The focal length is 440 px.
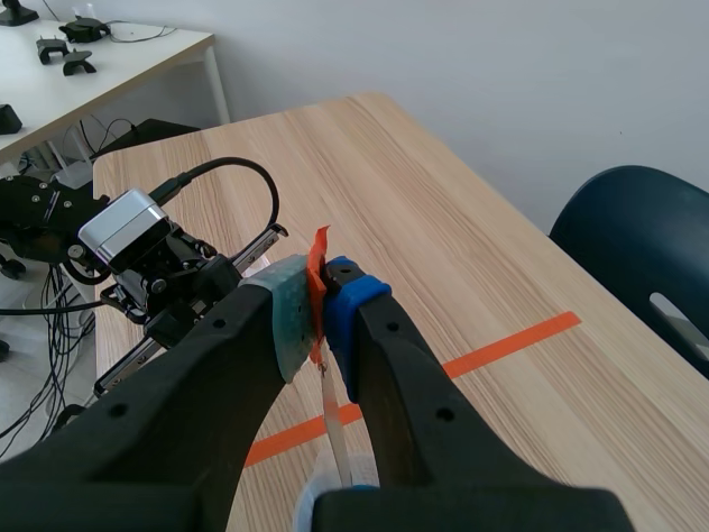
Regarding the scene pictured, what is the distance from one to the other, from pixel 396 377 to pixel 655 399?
0.498m

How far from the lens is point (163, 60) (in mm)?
1115

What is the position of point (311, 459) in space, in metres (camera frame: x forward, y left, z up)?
(0.425, 0.042, -0.188)

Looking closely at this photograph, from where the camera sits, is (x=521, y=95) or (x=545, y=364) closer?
(x=545, y=364)

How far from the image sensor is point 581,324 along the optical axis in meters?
0.515

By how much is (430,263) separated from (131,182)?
53.1cm

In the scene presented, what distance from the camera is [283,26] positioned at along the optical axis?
1133 millimetres

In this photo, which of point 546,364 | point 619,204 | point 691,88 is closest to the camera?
point 546,364

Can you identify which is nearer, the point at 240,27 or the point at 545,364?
the point at 545,364

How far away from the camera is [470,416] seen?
0.214 ft

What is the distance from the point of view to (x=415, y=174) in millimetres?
738

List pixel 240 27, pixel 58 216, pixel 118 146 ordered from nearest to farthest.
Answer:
pixel 58 216 < pixel 240 27 < pixel 118 146

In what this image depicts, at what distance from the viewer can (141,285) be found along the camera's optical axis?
288 mm

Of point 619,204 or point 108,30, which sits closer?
point 619,204

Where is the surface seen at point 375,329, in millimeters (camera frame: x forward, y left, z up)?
(90, -4, -13)

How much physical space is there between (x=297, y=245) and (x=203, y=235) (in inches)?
5.78

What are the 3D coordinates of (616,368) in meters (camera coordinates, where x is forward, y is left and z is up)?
(0.473, -0.287, -0.113)

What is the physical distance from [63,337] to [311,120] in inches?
42.89

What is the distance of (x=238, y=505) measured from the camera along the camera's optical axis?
40.0cm

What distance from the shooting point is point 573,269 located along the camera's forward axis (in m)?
0.575

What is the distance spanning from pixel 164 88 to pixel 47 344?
2.936 feet

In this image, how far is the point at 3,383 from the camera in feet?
4.272

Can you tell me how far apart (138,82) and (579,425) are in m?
1.157
